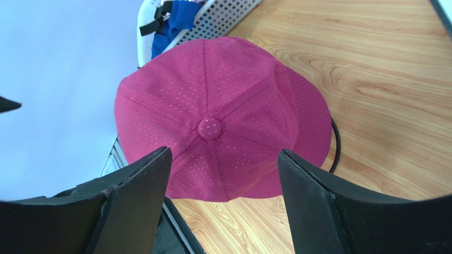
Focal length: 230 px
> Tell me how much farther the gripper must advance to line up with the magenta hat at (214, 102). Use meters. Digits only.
0.034
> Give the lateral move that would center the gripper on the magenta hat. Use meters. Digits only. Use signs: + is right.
-0.006
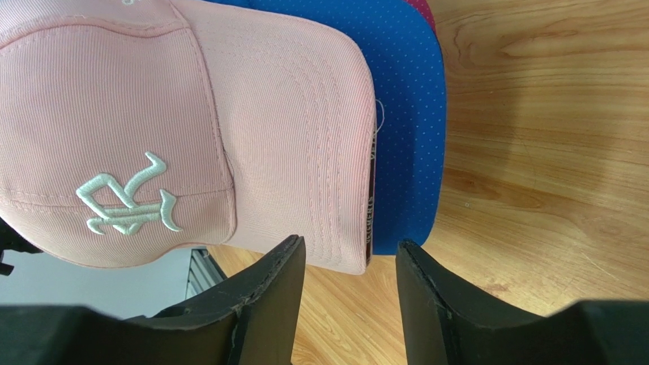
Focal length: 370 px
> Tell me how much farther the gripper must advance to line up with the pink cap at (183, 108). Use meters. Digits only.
0.057
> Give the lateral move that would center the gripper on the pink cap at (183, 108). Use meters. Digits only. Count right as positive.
-0.075
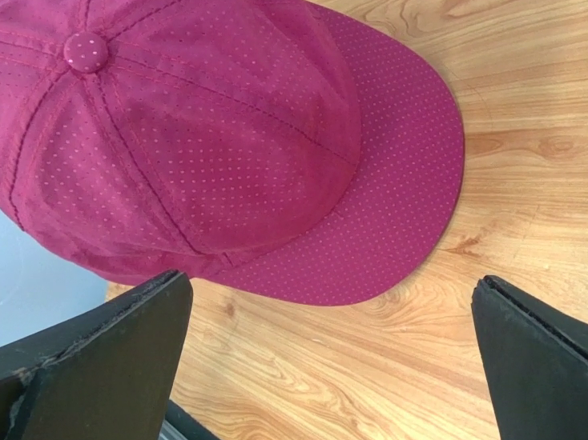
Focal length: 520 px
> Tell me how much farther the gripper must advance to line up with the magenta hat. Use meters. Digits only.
0.083
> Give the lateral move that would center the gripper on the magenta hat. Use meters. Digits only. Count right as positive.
-0.049
